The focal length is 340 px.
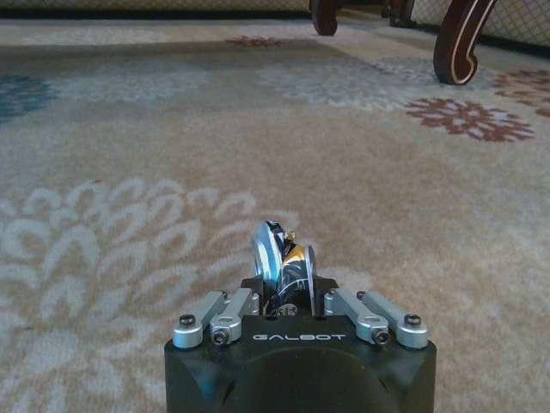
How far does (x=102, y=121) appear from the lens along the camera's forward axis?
1.762ft

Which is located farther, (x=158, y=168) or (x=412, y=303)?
(x=158, y=168)

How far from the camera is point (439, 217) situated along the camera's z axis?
1.156 feet

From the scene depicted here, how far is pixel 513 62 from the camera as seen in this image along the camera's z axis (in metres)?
1.028

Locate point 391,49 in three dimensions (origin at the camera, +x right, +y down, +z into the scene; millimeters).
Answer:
(408, -538, 1126)

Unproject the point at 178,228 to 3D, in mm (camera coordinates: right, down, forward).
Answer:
(-89, 19, 324)

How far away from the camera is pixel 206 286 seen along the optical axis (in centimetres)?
26.7

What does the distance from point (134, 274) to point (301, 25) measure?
1589 millimetres

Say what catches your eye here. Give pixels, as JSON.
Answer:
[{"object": "small silvery round scrap", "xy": [284, 262]}]

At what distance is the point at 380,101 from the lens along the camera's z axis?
0.665m

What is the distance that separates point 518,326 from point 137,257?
304 millimetres

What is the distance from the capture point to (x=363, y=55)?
1.029m

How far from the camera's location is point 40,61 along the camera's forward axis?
0.842 meters

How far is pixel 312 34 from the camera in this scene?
1.343 m

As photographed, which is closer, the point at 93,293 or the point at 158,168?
the point at 93,293

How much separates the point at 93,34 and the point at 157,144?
3.293ft

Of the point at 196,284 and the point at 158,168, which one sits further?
the point at 158,168

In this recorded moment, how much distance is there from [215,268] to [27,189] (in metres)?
0.251
